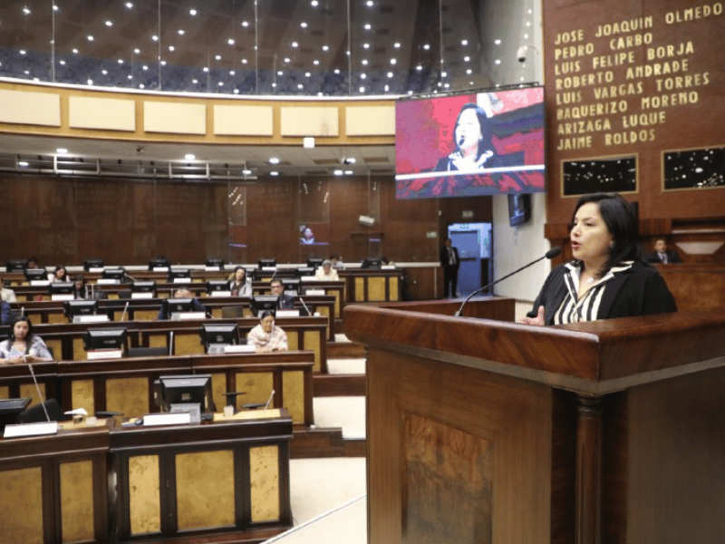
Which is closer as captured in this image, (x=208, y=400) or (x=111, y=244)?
(x=208, y=400)

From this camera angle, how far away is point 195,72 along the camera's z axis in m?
9.79

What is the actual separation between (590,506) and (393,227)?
11866 millimetres

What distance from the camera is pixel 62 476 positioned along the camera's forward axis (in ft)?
11.1

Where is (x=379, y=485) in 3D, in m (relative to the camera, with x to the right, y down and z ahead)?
(0.03, 0.38, 1.07)

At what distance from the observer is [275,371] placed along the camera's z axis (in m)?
4.97

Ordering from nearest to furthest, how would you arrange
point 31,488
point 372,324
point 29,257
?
point 372,324, point 31,488, point 29,257

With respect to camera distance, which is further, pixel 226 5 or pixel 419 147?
pixel 226 5

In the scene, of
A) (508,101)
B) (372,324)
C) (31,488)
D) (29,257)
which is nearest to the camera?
(372,324)

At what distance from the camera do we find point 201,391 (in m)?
3.77

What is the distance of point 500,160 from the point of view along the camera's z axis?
7523mm

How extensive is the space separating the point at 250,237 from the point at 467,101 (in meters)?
6.28

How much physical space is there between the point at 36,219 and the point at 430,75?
819 centimetres

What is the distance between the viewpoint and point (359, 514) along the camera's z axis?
6.93 feet

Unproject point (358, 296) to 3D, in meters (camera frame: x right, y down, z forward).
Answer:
(-0.07, 0.40, 9.85)

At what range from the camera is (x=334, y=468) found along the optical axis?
468 cm

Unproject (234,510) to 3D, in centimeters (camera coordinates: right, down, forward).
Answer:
(-78, 145, 362)

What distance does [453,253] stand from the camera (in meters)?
11.8

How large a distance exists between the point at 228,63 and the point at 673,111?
22.4 ft

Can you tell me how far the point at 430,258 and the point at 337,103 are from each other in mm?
3976

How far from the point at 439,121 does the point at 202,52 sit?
444 cm

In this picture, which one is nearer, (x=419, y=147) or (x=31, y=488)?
(x=31, y=488)

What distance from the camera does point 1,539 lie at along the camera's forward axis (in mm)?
3244
